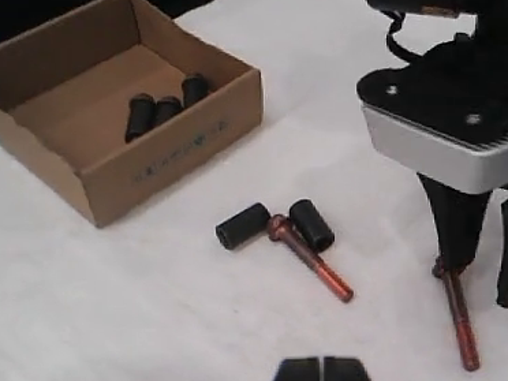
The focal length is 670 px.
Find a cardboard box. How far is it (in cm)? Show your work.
Pixel: (170, 156)
Edge pixels: (16, 157), (197, 37)
Apparent size = √((197 − 16)² + (157 − 37)²) = 217 px
Physical size ≈ 15.2 cm
Depth = focal length × physical size ÷ apparent size = 670 × 15.2 ÷ 217 = 46.9 cm
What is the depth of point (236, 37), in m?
0.567
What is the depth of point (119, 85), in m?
0.522
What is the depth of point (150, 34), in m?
0.534
